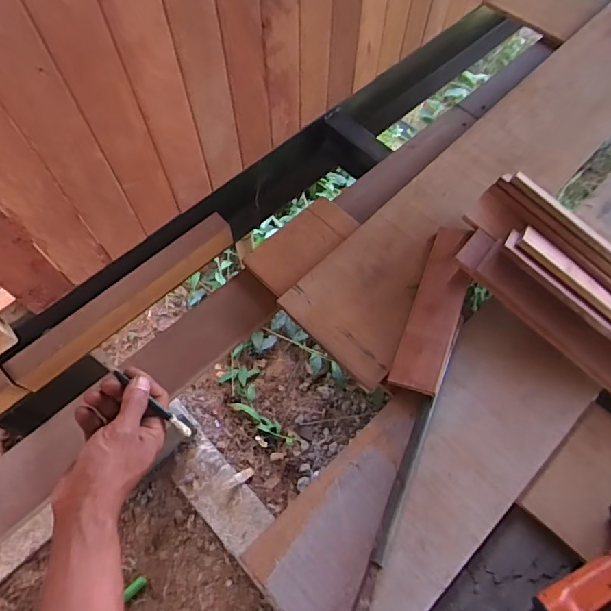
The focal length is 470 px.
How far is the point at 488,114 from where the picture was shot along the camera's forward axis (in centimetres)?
86.1

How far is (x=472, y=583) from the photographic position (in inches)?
21.97

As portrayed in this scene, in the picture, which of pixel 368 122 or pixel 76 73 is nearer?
pixel 76 73

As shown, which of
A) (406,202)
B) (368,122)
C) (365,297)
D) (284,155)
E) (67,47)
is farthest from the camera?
(368,122)

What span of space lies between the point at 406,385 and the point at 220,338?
0.903 ft

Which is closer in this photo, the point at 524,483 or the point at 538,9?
the point at 524,483

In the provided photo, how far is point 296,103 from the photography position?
782 millimetres

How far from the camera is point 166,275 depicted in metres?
0.898

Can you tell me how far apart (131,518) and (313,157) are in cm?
114.1

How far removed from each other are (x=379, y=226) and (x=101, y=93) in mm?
431

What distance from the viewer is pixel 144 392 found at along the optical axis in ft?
1.470

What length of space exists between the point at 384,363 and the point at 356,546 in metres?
0.230

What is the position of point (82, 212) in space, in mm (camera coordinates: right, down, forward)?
(-296, -124, 622)

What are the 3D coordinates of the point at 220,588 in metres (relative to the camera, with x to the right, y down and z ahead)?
(-0.237, 0.789, 1.303)

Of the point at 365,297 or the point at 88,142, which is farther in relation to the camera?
the point at 365,297

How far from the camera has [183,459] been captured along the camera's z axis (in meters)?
1.415

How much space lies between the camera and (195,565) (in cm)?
132.8

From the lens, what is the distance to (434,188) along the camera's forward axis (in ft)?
2.568

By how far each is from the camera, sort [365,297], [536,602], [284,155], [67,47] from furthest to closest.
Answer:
1. [284,155]
2. [365,297]
3. [536,602]
4. [67,47]

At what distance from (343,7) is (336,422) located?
1146mm

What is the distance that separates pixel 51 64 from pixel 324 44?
0.421 metres

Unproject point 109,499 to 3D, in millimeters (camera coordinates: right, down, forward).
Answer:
(-164, 162, 392)

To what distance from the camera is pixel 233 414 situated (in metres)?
1.515
